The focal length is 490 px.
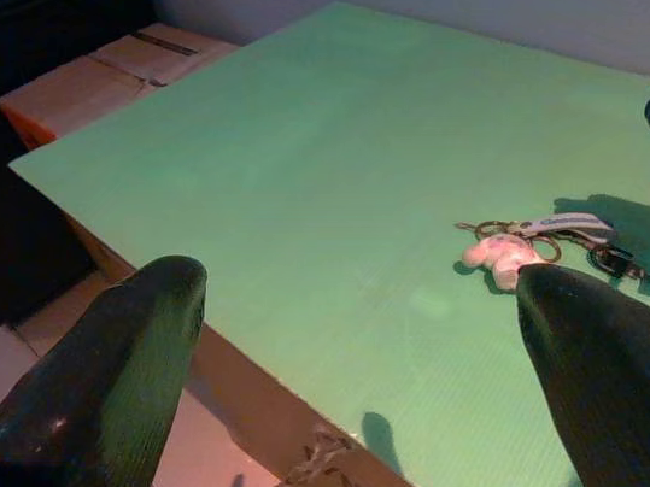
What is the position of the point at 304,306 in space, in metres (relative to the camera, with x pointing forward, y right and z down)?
(0.303, -0.012, 0.040)

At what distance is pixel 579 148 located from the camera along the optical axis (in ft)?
1.318

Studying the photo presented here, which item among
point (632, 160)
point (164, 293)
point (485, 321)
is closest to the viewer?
point (164, 293)

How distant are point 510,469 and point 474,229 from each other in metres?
0.159

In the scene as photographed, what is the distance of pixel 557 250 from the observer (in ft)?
1.067

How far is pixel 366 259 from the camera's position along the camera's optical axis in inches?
12.88

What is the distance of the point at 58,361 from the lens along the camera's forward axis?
6.4cm

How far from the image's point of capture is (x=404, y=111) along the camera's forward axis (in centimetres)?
45.1

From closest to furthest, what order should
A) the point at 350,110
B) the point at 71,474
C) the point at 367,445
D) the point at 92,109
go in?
the point at 71,474 → the point at 367,445 → the point at 350,110 → the point at 92,109

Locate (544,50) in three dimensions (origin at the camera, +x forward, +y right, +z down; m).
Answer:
(0.526, 0.237, -0.208)

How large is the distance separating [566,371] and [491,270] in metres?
0.243

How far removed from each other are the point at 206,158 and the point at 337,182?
4.52 inches

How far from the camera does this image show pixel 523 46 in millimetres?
536

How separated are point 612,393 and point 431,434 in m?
0.192

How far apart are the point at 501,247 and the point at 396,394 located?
0.117 meters

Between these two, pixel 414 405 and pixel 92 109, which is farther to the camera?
pixel 92 109

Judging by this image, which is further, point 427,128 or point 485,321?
point 427,128

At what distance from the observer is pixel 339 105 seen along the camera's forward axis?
0.462m

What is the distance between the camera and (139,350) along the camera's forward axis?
0.226 feet

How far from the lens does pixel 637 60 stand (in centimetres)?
47.9

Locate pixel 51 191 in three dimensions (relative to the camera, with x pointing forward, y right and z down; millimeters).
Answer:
(385, -215, -41)

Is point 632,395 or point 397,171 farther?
point 397,171

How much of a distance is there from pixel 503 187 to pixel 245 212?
0.639 ft
